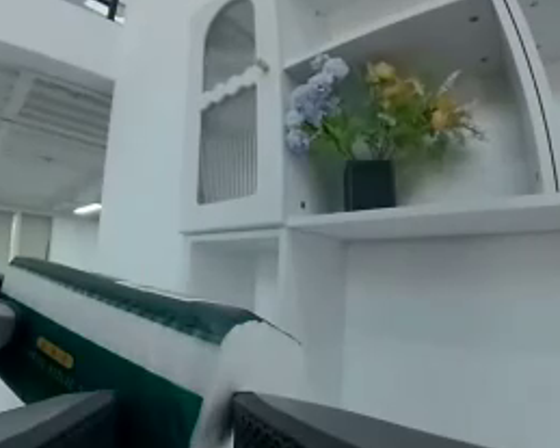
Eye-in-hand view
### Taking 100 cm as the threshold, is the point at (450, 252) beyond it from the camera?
Nope.

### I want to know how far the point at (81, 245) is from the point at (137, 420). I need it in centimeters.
As the crow flies, the point at (81, 245) to the point at (137, 420) is 646.0 cm.

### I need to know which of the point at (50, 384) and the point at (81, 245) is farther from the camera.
Comparing how far the point at (50, 384) and the point at (81, 245) are from the camera, the farther is the point at (81, 245).

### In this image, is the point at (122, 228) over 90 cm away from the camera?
Yep.

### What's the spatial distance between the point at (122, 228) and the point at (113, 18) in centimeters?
Measured point to point, the point at (122, 228) and the point at (113, 18) are 175.7 cm apart.

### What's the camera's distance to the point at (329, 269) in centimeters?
From where the picture was taken, the point at (329, 269) is about 71.6 cm away.

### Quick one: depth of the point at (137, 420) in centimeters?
The depth of the point at (137, 420) is 9.2 cm.

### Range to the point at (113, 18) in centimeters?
The point at (113, 18) lies at roughly 202.5 cm from the camera.

